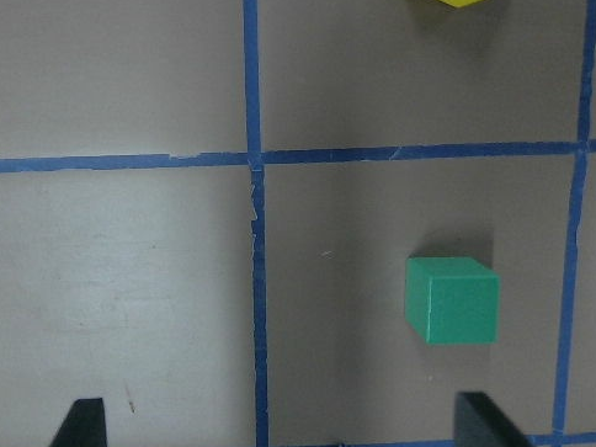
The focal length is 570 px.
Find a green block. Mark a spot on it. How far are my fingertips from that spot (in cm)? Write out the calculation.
Where the fingertips would meet: at (275, 407), depth: about 16.0 cm
Green block: at (451, 292), depth: about 39.1 cm
Ahead = object depth - fingertip depth = 39.1 - 16.0 = 23.1 cm
Right of the fingertips: about 13.8 cm
Down from the fingertips: about 0.5 cm
Straight-line distance = sqrt(ahead^2 + right^2 + down^2) = sqrt(23.1^2 + 13.8^2 + 0.5^2) = 26.9 cm
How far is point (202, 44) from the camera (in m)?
0.41
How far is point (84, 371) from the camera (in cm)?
44.9
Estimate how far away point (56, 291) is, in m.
0.44
